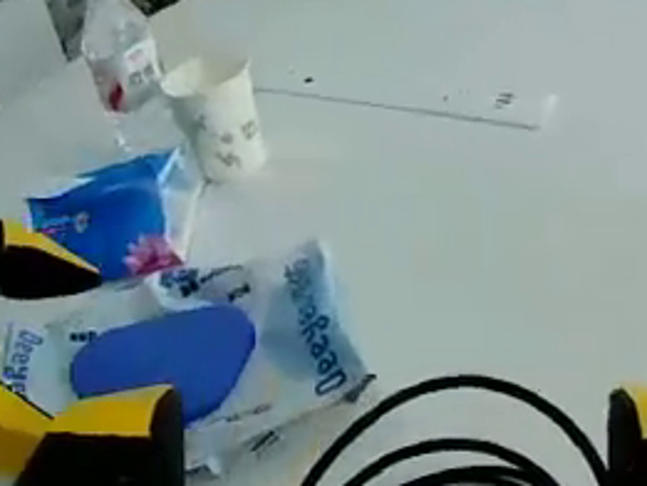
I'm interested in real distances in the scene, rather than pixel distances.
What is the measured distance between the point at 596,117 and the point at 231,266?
0.998 feet

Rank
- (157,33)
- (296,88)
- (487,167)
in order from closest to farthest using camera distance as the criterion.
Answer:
(487,167) < (296,88) < (157,33)

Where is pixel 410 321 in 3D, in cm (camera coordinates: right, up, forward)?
(4.6, -4.3, 27.9)

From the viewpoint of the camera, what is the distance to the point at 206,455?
0.23m

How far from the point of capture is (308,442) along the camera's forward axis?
0.780 ft

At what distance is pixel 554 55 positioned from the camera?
46.7cm

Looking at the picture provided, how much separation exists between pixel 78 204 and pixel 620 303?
1.185 feet

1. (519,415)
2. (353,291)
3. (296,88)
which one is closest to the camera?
(519,415)

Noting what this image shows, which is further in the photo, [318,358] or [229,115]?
[229,115]

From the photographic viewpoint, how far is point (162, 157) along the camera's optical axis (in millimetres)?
362

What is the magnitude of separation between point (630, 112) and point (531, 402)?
0.923 feet

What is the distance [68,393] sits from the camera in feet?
0.90

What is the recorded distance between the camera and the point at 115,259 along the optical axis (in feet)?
1.14

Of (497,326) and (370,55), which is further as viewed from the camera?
(370,55)

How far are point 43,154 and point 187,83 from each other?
245mm

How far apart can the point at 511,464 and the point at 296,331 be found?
120 millimetres

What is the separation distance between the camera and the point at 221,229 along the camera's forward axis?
1.211ft

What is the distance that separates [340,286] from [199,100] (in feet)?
0.55

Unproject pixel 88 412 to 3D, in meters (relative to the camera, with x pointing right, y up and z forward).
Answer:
(-0.055, -0.041, 0.110)

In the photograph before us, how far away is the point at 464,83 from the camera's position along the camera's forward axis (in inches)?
17.96

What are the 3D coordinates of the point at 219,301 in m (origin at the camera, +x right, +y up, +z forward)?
(-0.059, -0.034, 0.296)

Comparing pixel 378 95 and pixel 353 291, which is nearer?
pixel 353 291

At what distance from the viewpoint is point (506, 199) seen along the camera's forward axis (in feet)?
1.08
